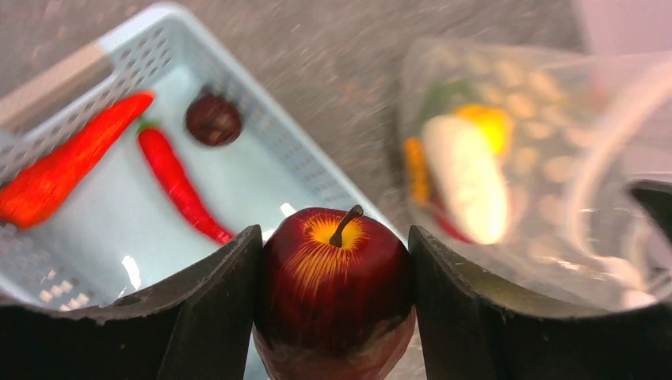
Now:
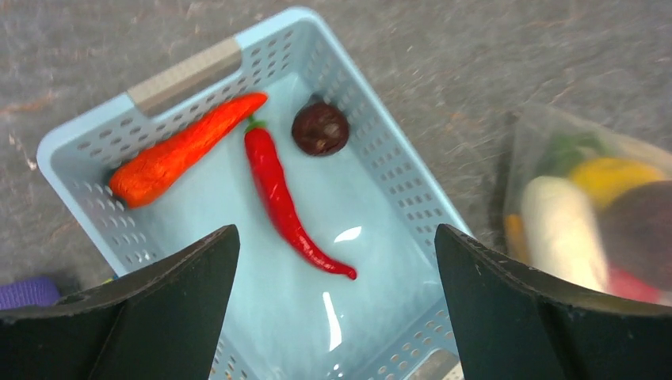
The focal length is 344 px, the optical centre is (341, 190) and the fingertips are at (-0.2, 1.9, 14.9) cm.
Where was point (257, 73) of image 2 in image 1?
[136, 73]
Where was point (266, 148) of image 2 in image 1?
[161, 147]
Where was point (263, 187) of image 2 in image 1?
[164, 185]
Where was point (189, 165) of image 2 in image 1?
[82, 175]
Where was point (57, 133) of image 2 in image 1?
out of view
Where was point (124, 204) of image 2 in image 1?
[16, 225]
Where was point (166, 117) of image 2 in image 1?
[40, 132]
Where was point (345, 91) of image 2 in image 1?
[229, 82]
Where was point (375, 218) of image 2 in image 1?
[285, 196]
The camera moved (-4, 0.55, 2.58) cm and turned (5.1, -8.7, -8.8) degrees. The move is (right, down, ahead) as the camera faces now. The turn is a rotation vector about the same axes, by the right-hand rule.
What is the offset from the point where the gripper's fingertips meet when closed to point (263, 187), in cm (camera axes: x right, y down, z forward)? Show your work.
Same point in image 1: (164, 185)
Lens distortion: small
Without the rotation = (164, 185) rotated by (-5.1, 8.7, 8.8) degrees = (226, 193)
Shift in x = 226 − 263 = -37 px
Pixels from centre = 226 − 341 = -115 px
Depth = (focal length × move right − pixels from centre × move ahead) ÷ shift = (344 × (-4) − (-115) × 2.58) ÷ (-37) = (-1376 − (-296.7)) ÷ (-37) = -1079.3 ÷ (-37) = 29.2 cm
Right of the camera = (x − centre x) × depth ÷ focal length = (263 − 341) × 29.2 ÷ 344 = -6.6 cm
Down from the camera = (y − centre y) × depth ÷ focal length = (187 − 190) × 29.2 ÷ 344 = -0.3 cm
From the fingertips = (right, down, depth) − fingertips = (-6.6, -0.3, 29.2) − (-0.2, 1.9, 14.9) = (-6.4, -2.2, 14.3) cm
Is that point where the fingertips would close? no
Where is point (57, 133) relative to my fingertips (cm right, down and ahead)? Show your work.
Same point in image 1: out of view, so can't triangulate
Depth by eye ≈ 20.6 cm
Right of the camera ≈ -17.3 cm
Down from the camera ≈ -3.5 cm
From the fingertips = (right, down, depth) − fingertips = (-17.3, -3.5, 20.6) − (-0.2, 1.9, 14.9) = (-17.1, -5.4, 5.7) cm
Is that point where the fingertips would close? no
